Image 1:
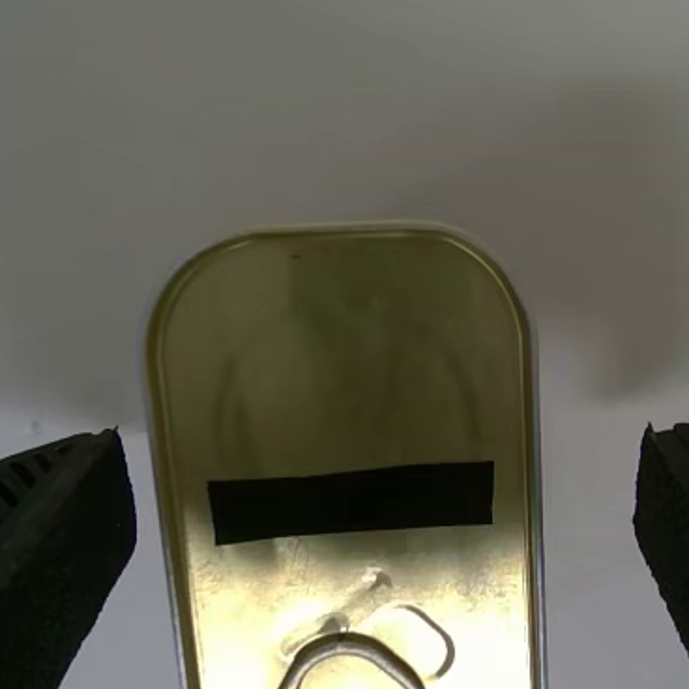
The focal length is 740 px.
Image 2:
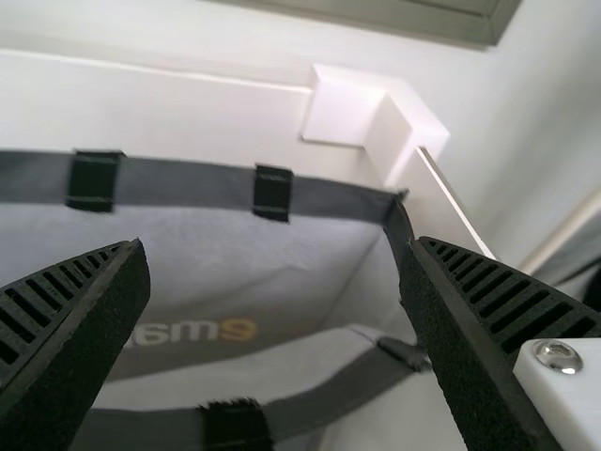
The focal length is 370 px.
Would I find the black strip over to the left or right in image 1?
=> Right
